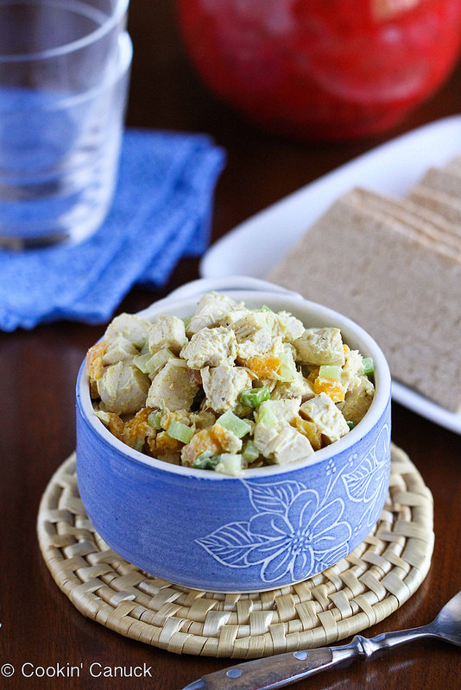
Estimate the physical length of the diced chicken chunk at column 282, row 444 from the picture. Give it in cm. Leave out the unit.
2.4
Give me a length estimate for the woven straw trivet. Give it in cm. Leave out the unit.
15.7
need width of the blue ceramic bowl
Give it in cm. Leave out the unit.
12.6
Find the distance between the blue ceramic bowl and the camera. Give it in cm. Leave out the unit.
49.0
